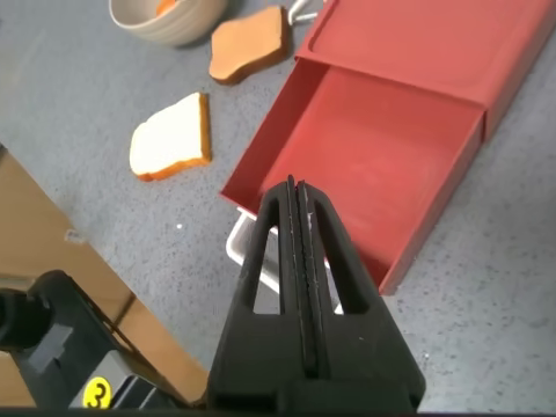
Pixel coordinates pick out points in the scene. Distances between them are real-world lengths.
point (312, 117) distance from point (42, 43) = 77.4 centimeters.
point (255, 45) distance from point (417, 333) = 39.5 centimeters.
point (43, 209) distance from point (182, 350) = 85.6 centimeters.
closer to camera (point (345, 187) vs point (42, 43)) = Point (345, 187).
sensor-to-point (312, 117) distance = 44.8 centimeters.
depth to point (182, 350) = 44.8 centimeters.
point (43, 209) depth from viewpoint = 106.5 centimeters.
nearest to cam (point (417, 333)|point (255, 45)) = Point (417, 333).
